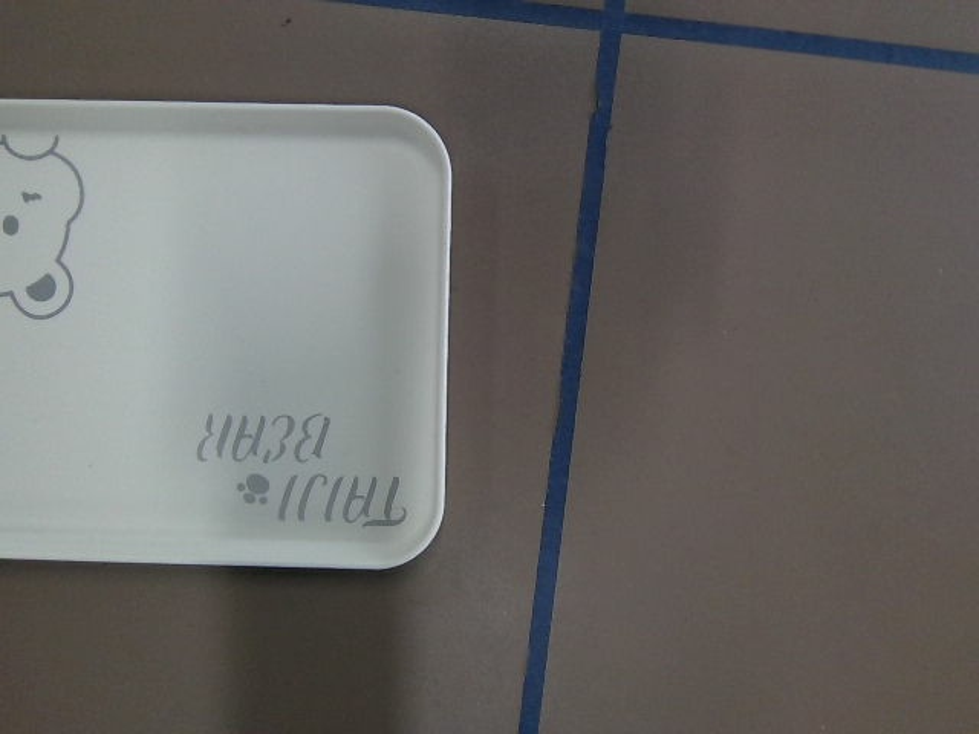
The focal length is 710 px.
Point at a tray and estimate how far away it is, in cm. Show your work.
Pixel: (225, 271)
Edges: (217, 564), (226, 105)
Size in pixels = sqrt((226 - 217)**2 + (564 - 105)**2) = 459 px
Actual size ~ 22.6 cm
Depth = focal length * actual size / size in pixels = 710 * 22.6 / 459 = 35.0 cm
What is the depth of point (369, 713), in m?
0.359
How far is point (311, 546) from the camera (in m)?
0.353
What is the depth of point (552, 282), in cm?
35.1
